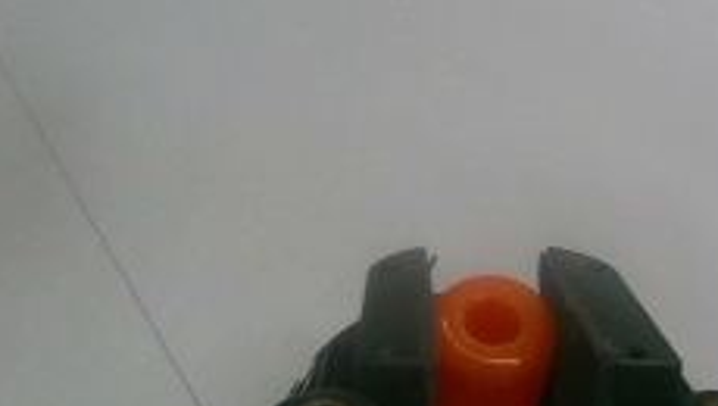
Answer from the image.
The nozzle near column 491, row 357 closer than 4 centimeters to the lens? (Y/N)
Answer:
N.
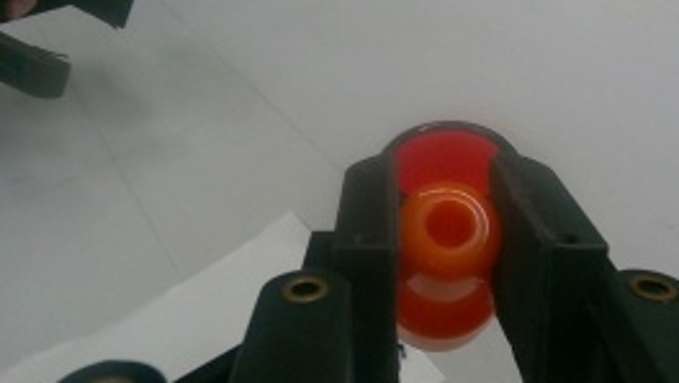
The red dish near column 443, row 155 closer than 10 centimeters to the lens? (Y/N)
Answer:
N.
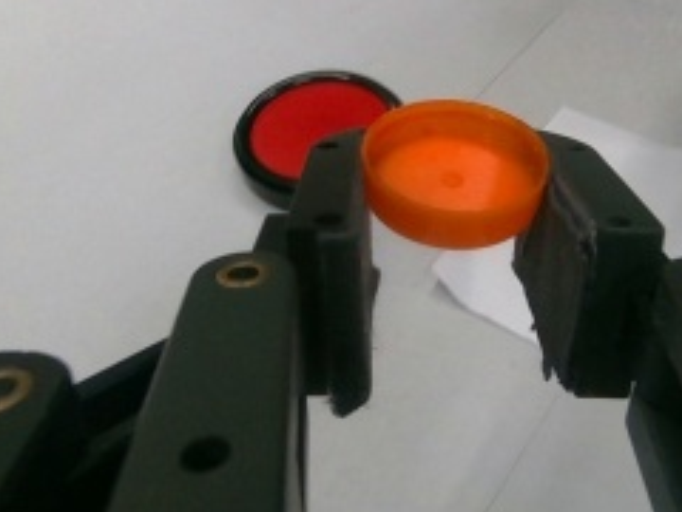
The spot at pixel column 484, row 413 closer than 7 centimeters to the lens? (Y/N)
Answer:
N.
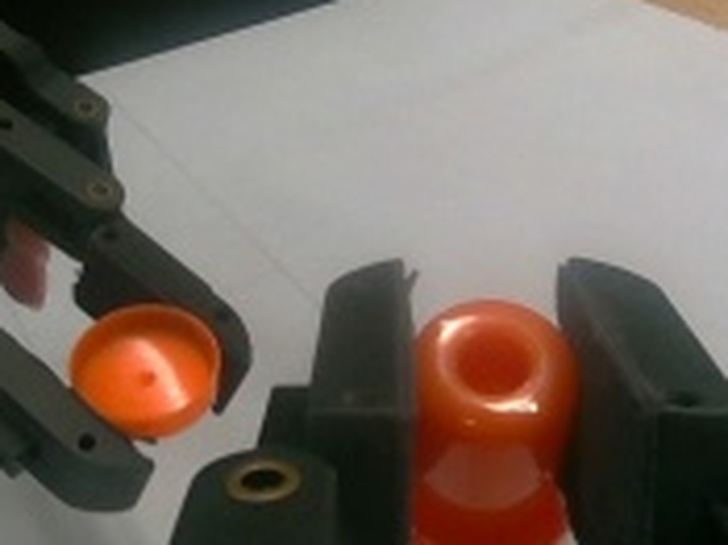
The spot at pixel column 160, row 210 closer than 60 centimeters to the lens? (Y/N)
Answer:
Y.
